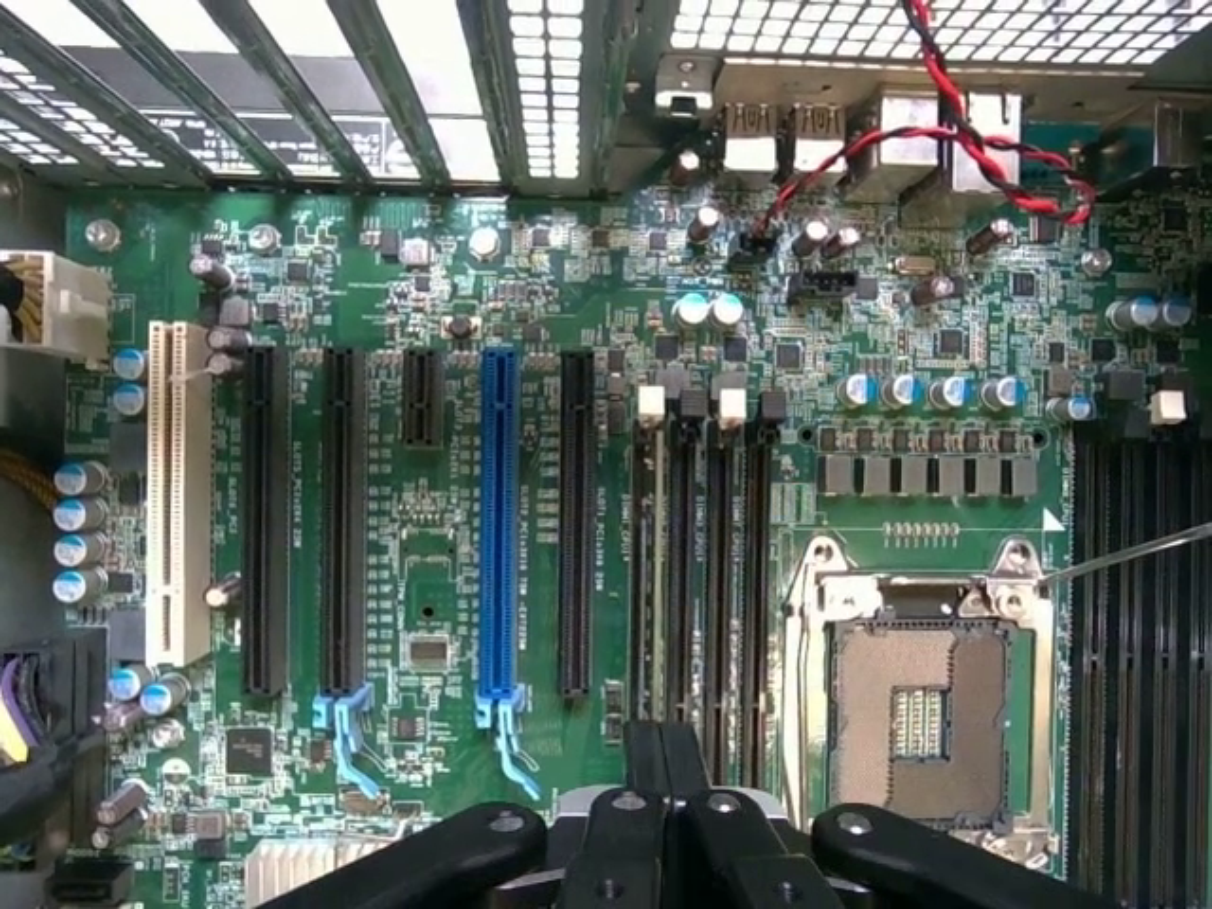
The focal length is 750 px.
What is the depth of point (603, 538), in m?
0.204
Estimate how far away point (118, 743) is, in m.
0.198
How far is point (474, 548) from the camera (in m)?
0.203
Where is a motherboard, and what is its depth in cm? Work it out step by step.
Position in the image: (451, 487)
Edges: (57, 552), (1072, 540)
Size in the image = √((1072 − 57)² + (552 − 540)²) = 1015 px
Real size ≈ 27.4 cm
Distance from the camera = focal length × real size / size in the image = 750 × 27.4 / 1015 = 20.2 cm
